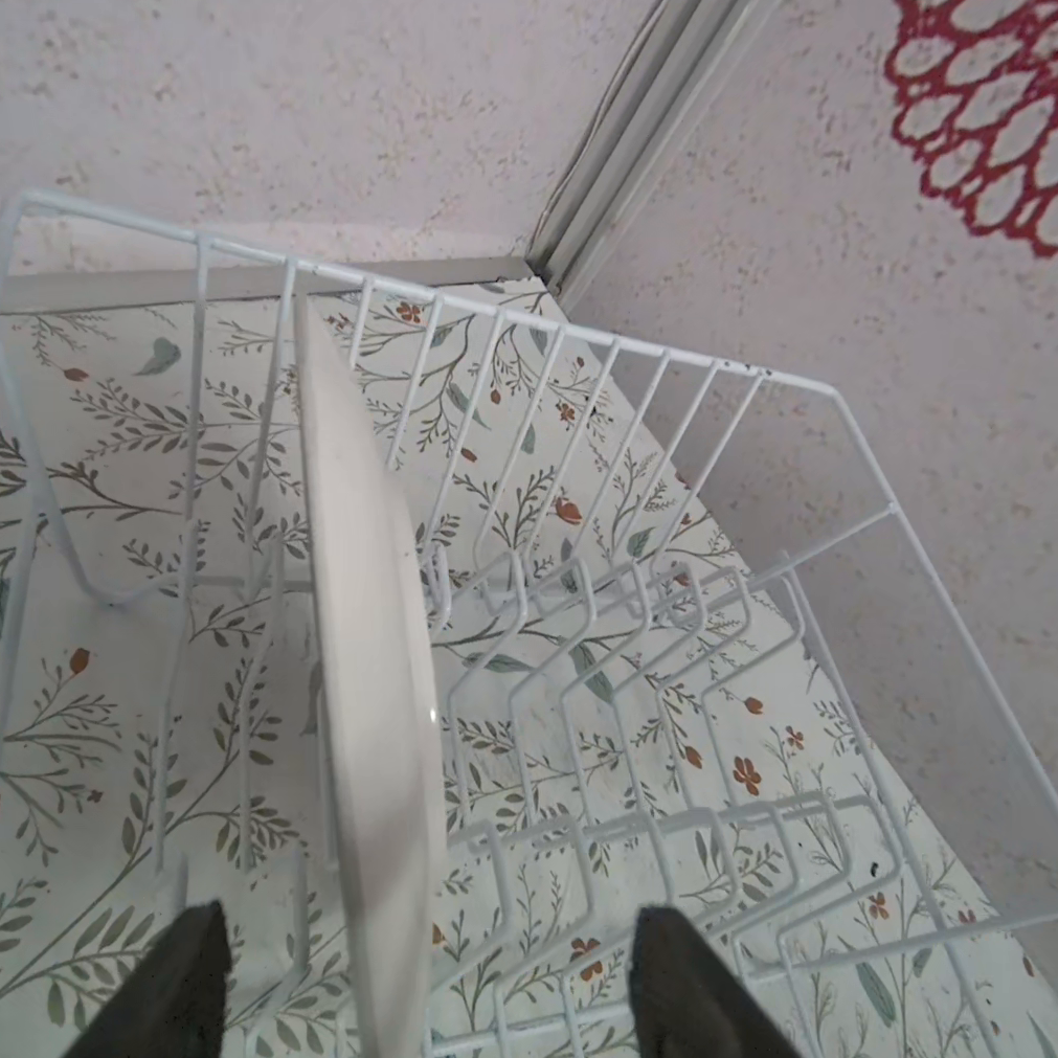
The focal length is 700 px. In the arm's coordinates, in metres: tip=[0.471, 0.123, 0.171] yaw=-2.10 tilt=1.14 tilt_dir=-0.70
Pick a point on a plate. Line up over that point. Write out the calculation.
Plate: at (381, 714)
Spot straight below the gripper: (405, 959)
Gap right in the picture ≈ -0.010 m
Gap up in the picture ≈ 0.027 m
Picture right, in the arm's axes = (cos(yaw), sin(yaw)) = (cos(-2.10), sin(-2.10)) = (-0.505, -0.863)
Picture up, in the arm's axes = (-sin(yaw), cos(yaw)) = (0.863, -0.505)
Move = gap right * picture right + gap up * picture up = -0.010 * (-0.505, -0.863) + 0.027 * (0.863, -0.505) = (0.028, -0.005) m
Target = tip + move = (0.471, 0.123) + (0.028, -0.005) = (0.499, 0.118) m
Distance to move = sqrt(0.028^2 + (-0.005)^2) = 0.028 m
Lined up before moving (within 0.02 m)? 0.028 >= 0.02, so no
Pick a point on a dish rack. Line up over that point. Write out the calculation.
Dish rack: at (632, 597)
Spot straight below the gripper: (405, 959)
Gap right in the picture ≈ 0.167 m
Gap up in the picture ≈ 0.181 m
Picture right, in the arm's axes = (cos(yaw), sin(yaw)) = (cos(-2.10), sin(-2.10)) = (-0.505, -0.863)
Picture up, in the arm's axes = (-sin(yaw), cos(yaw)) = (0.863, -0.505)
Move = gap right * picture right + gap up * picture up = 0.167 * (-0.505, -0.863) + 0.181 * (0.863, -0.505) = (0.072, -0.236) m
Target = tip + move = (0.471, 0.123) + (0.072, -0.236) = (0.543, -0.113) m
Distance to move = sqrt(0.072^2 + (-0.236)^2) = 0.247 m
Lined up before moving (within 0.02 m)? 0.247 >= 0.02, so no
